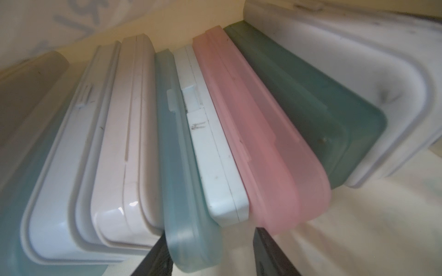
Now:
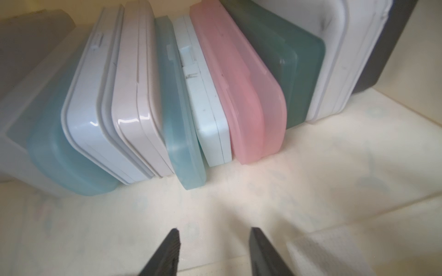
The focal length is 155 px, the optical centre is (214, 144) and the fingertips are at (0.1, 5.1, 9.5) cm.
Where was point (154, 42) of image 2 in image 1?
[152, 90]
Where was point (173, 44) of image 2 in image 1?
[174, 86]
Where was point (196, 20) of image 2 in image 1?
[200, 55]
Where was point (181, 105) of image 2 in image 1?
[185, 176]
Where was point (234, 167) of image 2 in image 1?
[248, 224]
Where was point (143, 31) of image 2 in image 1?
[138, 80]
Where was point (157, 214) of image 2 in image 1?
out of view
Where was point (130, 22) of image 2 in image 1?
[124, 66]
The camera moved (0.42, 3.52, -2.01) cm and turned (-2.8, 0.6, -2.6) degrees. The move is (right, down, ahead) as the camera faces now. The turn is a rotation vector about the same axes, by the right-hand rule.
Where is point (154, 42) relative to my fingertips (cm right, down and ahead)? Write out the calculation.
Same point in image 1: (152, 90)
Lens distortion: small, but non-square pixels can throw off triangulation
Estimated depth ≈ 17.2 cm
Right of the camera ≈ -6.7 cm
Down from the camera ≈ -10.6 cm
Offset = (right, down, depth) − fingertips = (-6.7, -10.6, 17.2) − (0.1, 5.1, 9.5) = (-6.8, -15.7, 7.7) cm
Is that point where the fingertips would close? no
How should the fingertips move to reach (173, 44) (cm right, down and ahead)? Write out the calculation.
Same point in image 1: (174, 86)
Lens distortion: small, but non-square pixels can throw off triangulation
Estimated depth ≈ 17.9 cm
Right of the camera ≈ -4.8 cm
Down from the camera ≈ -10.8 cm
Offset = (right, down, depth) − fingertips = (-4.8, -10.8, 17.9) − (0.1, 5.1, 9.5) = (-4.9, -15.9, 8.4) cm
Is that point where the fingertips would close? no
